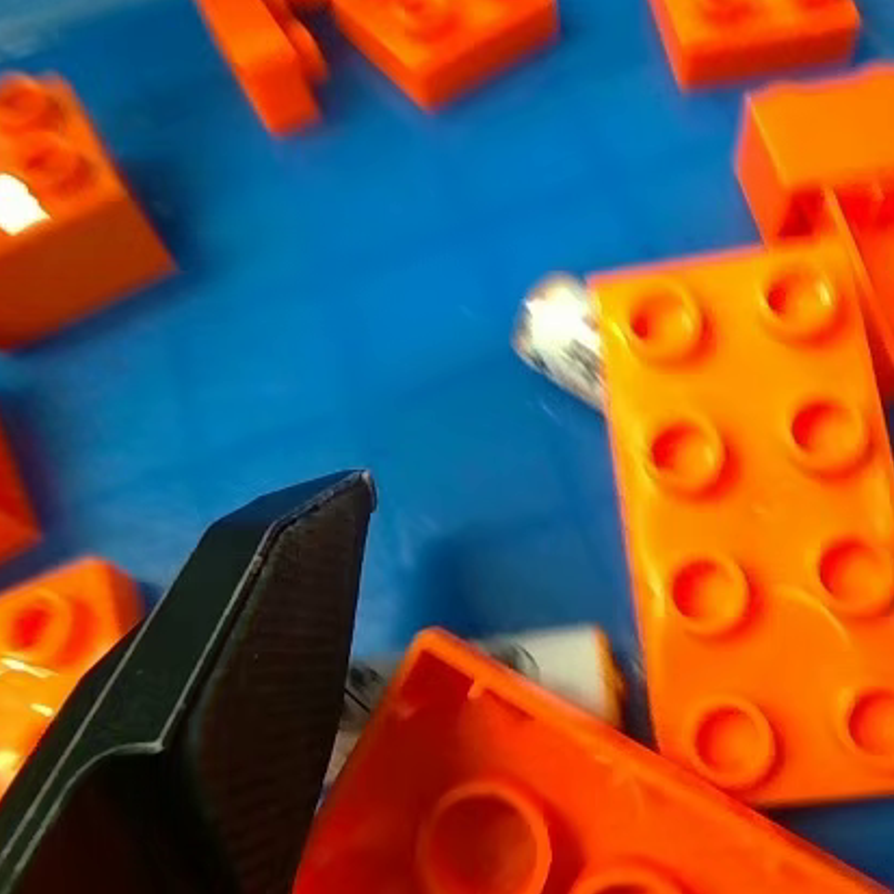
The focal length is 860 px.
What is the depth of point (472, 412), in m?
0.122
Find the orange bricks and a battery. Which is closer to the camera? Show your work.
Orange bricks: at (773, 509), depth ≈ 9.5 cm
Battery: at (546, 327), depth ≈ 11.7 cm
Comparison: 9.5 < 11.7
Answer: orange bricks
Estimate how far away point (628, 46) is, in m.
0.156
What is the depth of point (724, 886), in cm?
7.9
